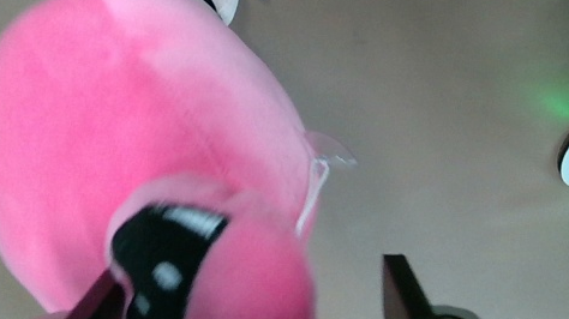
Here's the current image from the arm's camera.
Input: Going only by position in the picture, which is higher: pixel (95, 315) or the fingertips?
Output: In the picture, the fingertips appear higher than pixel (95, 315).
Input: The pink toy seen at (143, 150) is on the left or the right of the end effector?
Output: Should be left.
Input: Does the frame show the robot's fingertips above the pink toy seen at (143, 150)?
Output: No.
